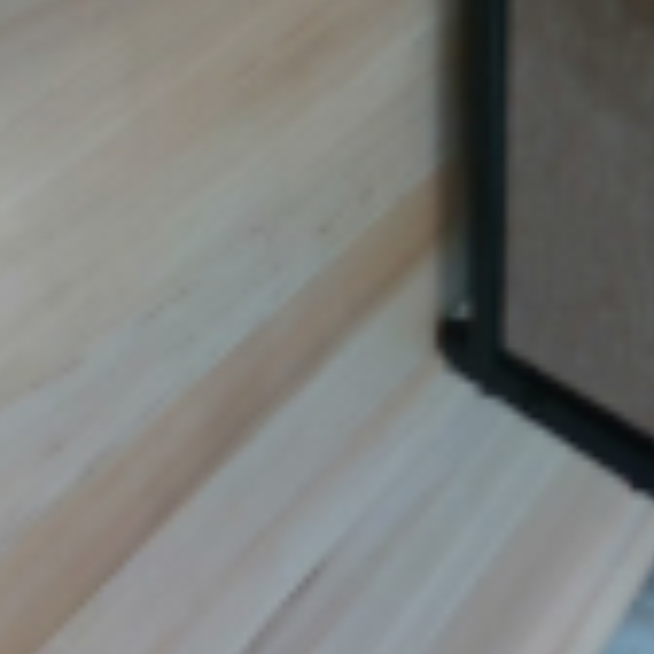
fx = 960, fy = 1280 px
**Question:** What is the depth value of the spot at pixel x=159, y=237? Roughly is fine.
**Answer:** 12 inches.

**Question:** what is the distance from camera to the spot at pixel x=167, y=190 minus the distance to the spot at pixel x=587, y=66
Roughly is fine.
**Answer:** -2 inches.

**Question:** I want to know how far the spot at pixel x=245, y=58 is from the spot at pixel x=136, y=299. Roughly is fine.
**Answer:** 3 inches.

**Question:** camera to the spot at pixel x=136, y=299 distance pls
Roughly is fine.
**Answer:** 12 inches.

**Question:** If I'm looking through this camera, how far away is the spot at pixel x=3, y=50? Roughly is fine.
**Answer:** 10 inches.

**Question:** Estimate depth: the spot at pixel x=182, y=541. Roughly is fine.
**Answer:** 14 inches.

